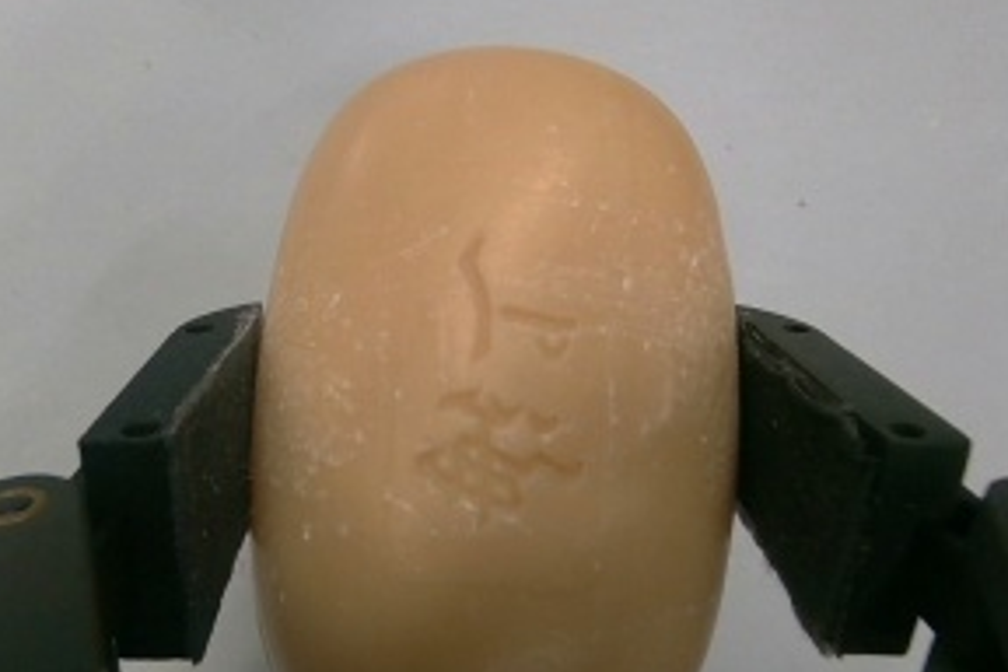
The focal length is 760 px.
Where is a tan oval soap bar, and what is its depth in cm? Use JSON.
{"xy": [495, 397], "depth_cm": 7.4}
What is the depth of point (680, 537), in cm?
7.8
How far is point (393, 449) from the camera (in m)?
0.07
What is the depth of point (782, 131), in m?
0.17
